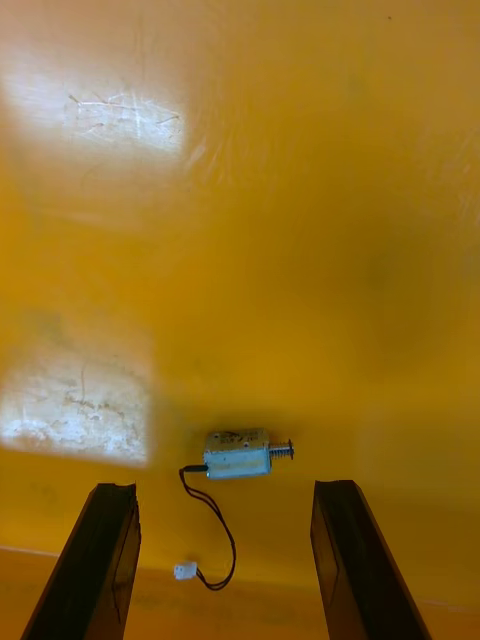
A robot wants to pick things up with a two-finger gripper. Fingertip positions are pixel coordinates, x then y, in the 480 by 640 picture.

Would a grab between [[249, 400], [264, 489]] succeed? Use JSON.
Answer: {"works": true}

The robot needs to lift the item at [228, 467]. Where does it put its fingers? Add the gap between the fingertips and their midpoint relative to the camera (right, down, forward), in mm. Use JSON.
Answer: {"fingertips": [[246, 405], [250, 488]], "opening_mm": 34, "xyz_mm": [6, 46, 132]}

